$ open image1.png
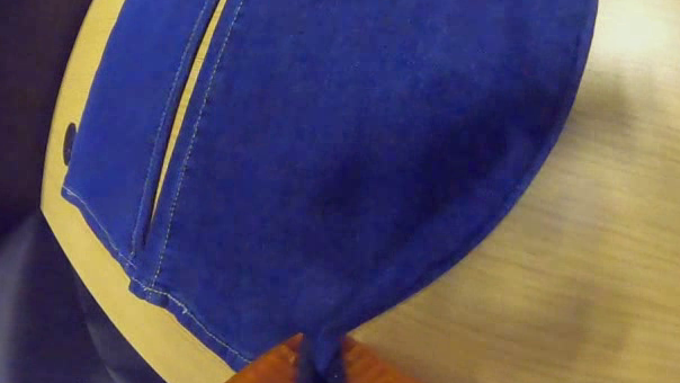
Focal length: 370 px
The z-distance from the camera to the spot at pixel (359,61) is 0.147 meters.
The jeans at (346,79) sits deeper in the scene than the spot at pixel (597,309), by 0.051 meters.
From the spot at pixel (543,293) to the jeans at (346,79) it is 0.128 meters.
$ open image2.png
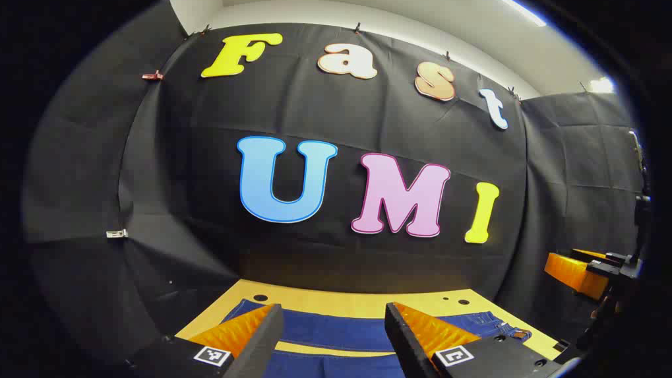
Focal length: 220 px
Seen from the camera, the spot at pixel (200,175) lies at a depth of 0.705 meters.
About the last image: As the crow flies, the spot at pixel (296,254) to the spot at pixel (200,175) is 0.524 meters.
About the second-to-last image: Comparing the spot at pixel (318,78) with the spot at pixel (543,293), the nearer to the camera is the spot at pixel (543,293).
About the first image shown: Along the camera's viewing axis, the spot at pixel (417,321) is 0.139 meters out.
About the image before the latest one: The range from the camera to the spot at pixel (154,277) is 0.232 meters.
